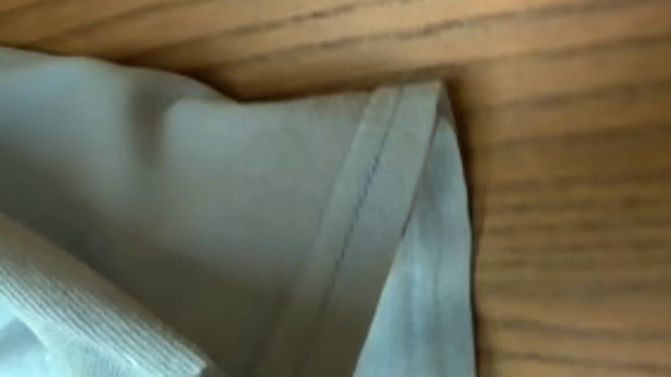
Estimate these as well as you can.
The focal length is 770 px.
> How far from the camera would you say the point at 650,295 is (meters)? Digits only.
0.196
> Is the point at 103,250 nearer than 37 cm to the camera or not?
Yes
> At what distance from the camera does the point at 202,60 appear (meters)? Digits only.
0.208
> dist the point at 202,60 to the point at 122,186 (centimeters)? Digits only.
4.4
